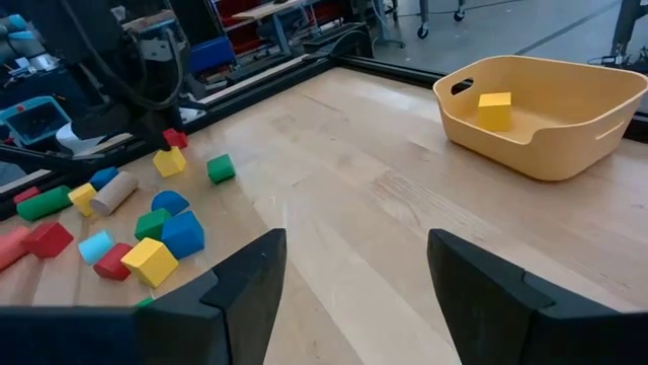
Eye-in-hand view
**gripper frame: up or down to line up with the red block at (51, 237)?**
down

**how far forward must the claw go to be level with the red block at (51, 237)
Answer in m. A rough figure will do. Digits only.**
0.24

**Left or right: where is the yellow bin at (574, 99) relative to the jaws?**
right

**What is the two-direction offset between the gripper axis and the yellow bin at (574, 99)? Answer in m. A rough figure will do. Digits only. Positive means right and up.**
(0.22, 0.02)

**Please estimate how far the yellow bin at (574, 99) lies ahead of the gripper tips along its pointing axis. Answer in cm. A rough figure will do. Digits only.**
21

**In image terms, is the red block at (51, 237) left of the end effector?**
Yes.

